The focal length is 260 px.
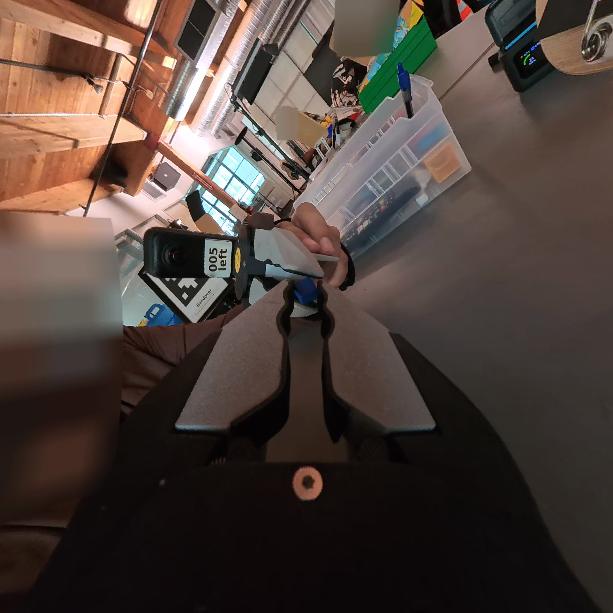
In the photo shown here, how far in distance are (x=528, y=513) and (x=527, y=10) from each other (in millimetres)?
486

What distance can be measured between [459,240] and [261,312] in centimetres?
22.3

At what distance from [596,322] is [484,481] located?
5.37 inches

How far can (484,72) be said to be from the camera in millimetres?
431

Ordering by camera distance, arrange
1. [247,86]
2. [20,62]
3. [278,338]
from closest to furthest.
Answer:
[278,338]
[247,86]
[20,62]

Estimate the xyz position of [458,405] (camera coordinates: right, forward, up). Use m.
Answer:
(0.041, 0.069, -0.027)

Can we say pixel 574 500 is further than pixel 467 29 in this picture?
No

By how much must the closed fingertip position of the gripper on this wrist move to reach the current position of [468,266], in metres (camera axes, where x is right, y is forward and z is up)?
(0.136, 0.063, 0.020)

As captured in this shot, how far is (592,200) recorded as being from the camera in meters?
0.168

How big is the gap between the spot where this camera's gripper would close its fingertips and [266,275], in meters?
0.101

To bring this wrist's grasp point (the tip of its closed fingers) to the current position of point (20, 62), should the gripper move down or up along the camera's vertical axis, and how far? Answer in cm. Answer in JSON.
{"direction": "up", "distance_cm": 239.0}

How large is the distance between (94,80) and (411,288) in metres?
5.157

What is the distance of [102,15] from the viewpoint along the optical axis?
2892 millimetres

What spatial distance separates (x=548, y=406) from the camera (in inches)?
4.94

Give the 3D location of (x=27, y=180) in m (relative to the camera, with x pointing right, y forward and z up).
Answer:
(-3.741, 3.450, 1.685)

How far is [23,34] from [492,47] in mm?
4124

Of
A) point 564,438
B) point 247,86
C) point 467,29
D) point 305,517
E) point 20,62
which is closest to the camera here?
point 305,517

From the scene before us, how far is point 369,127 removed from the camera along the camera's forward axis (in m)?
0.439

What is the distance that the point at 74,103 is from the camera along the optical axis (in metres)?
3.363

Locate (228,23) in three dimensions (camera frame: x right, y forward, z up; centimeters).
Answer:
(-105.1, 347.7, 382.3)

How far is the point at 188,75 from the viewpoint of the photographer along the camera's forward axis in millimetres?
3639

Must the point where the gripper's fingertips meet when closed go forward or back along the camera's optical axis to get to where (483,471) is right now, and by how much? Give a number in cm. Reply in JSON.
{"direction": "back", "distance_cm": 9.7}

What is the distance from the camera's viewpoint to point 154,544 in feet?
0.138

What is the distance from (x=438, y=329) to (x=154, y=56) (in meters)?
5.203

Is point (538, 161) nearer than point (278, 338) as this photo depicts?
No

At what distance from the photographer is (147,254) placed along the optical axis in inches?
8.86
